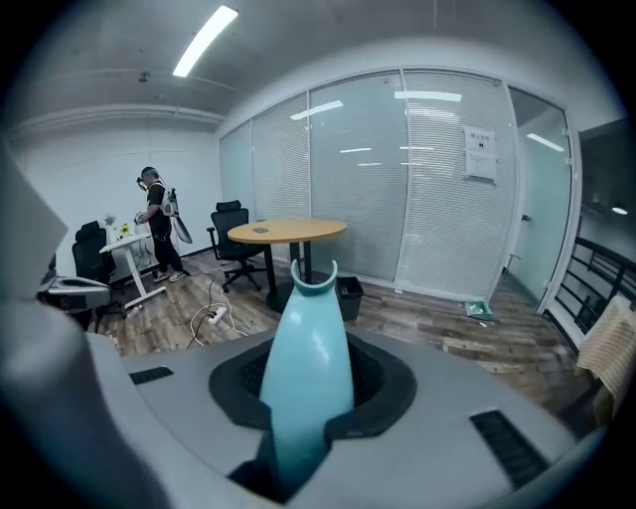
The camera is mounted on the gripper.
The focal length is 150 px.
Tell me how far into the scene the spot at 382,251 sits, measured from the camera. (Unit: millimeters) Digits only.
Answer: 1533
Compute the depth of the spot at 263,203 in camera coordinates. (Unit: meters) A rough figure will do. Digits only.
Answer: 2.17
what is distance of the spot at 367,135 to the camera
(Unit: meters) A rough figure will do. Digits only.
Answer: 1.23
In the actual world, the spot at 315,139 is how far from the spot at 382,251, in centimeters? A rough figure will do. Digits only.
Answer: 146
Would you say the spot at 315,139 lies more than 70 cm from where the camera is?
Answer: yes
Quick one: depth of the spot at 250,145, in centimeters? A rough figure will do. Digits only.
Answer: 197
